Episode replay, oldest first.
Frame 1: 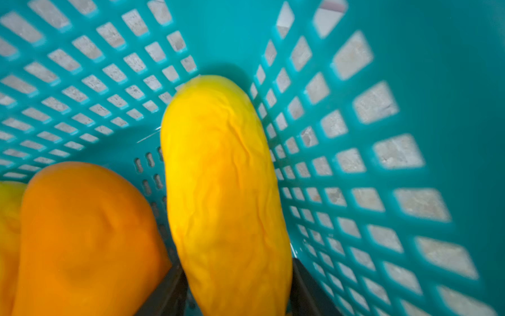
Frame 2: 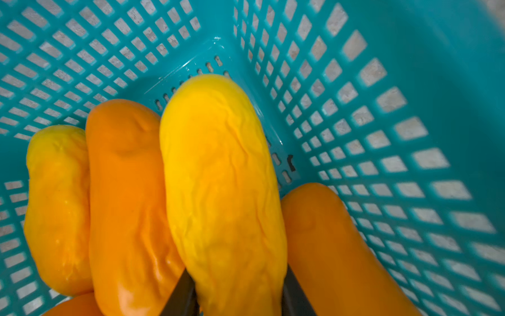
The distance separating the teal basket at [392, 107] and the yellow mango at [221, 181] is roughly 72mm.
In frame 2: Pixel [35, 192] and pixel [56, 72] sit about 78mm from each other.
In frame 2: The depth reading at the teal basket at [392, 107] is 78mm.
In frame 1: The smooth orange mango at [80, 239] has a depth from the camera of 79mm.
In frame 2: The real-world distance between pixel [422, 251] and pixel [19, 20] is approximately 244mm.
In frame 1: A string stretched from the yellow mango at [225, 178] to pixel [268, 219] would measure 25mm.
